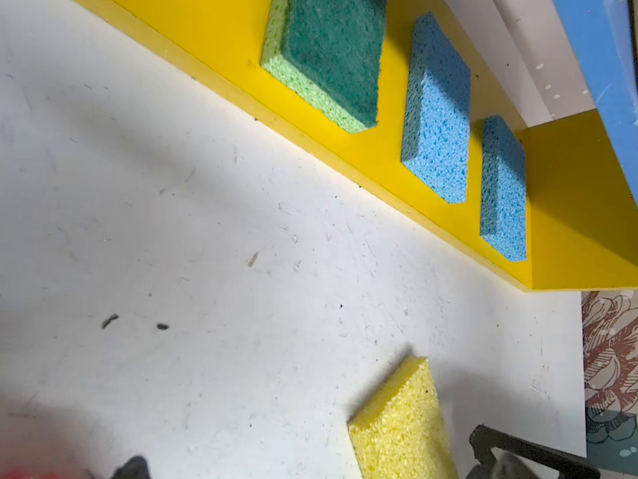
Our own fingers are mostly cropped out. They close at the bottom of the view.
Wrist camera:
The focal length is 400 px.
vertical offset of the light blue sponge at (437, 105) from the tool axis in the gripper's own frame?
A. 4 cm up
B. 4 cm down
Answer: A
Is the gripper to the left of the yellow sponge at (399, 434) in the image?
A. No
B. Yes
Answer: B
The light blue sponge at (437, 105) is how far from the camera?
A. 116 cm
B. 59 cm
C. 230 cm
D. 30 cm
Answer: D
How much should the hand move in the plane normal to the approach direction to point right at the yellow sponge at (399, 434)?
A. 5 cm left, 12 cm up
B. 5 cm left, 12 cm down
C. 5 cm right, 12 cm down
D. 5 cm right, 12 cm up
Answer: C
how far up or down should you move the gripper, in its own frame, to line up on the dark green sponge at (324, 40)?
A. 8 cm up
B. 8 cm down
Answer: A
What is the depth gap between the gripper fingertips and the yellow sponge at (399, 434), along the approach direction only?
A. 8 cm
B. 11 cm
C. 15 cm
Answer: B
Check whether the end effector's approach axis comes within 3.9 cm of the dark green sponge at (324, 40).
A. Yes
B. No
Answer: B
